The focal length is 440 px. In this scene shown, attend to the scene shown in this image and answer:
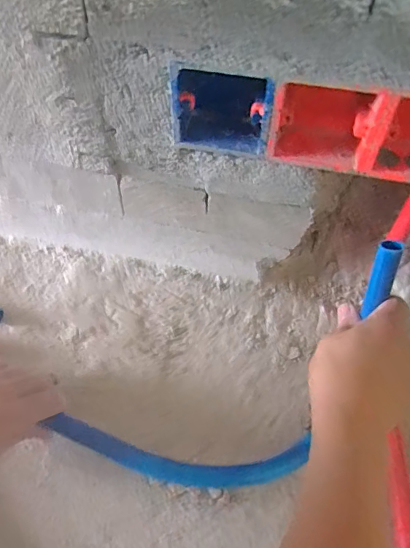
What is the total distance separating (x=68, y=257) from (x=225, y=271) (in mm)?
213

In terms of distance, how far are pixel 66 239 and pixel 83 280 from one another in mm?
67

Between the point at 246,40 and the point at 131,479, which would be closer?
the point at 246,40

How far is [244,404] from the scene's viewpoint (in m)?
0.48

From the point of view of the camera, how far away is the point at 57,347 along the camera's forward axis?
518 mm

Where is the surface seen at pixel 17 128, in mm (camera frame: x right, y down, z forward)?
(-186, -145, 437)

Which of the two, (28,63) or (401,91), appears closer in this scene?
(401,91)

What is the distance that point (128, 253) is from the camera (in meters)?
0.58

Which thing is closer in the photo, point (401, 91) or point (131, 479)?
point (401, 91)

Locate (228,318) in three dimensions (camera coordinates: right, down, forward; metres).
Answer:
(0.029, 0.056, 0.545)

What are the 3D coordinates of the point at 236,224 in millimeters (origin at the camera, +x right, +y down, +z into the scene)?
(35, -54, 485)

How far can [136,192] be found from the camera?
48.5 cm

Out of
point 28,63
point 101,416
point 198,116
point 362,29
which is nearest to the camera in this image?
point 362,29

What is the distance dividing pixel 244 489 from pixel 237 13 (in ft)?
1.34

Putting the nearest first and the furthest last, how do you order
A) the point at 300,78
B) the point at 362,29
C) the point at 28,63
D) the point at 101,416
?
the point at 362,29 → the point at 300,78 → the point at 28,63 → the point at 101,416

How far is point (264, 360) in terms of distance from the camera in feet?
1.67

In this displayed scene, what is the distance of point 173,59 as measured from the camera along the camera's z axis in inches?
13.46

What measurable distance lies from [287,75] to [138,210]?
0.24 metres

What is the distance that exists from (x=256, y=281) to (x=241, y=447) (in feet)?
0.68

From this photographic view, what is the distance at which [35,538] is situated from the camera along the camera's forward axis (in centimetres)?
41.1

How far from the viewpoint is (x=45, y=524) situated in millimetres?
417

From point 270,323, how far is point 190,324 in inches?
3.85

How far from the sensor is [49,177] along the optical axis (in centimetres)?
49.3
